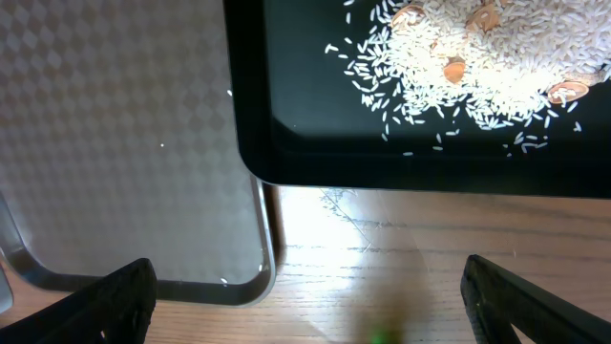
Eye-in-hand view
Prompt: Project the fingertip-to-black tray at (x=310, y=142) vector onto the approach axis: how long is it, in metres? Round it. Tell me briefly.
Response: About 0.14m, forward only.

